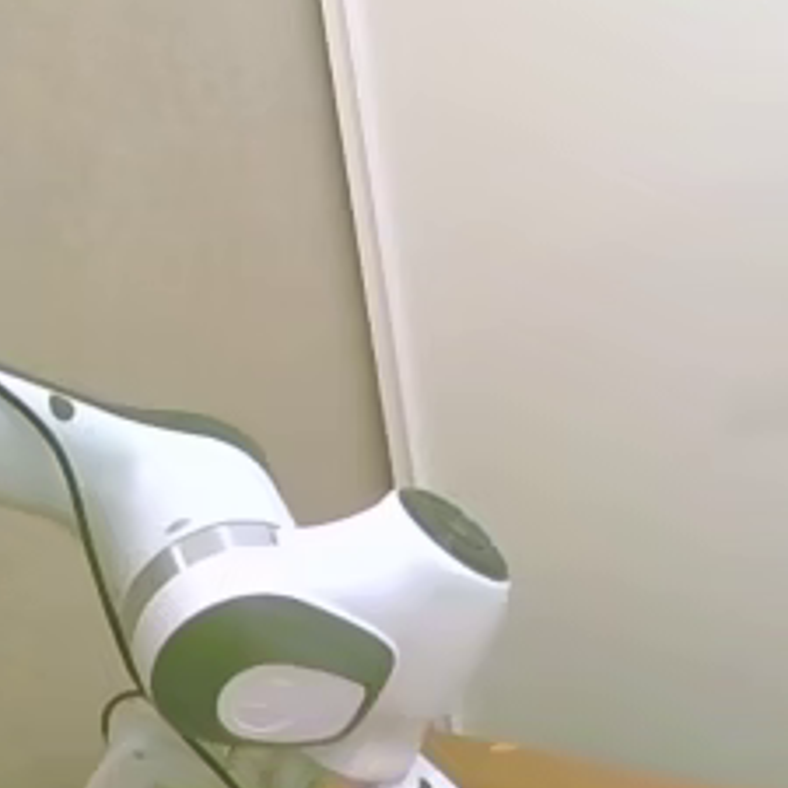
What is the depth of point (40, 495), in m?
0.65
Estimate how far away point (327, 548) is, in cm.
63.0
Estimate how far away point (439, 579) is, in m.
0.64
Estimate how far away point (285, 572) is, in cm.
61.2
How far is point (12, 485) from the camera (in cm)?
63.3
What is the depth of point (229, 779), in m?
0.72
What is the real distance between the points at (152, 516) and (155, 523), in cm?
0.6
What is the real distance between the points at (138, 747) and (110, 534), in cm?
12.4
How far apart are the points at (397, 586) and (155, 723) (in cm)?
17.5
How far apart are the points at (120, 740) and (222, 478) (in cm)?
16.5
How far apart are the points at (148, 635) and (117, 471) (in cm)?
9.7
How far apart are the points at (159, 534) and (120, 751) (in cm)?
14.6
